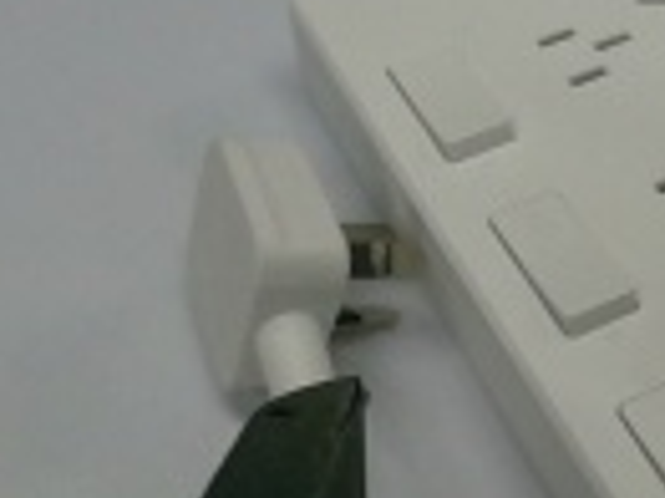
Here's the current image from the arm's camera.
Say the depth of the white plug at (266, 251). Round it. It's 18 centimeters away.
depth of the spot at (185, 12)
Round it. Depth: 29 centimeters.
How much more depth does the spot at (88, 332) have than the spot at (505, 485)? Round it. 4 centimeters behind.
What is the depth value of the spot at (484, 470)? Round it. Around 19 centimeters.
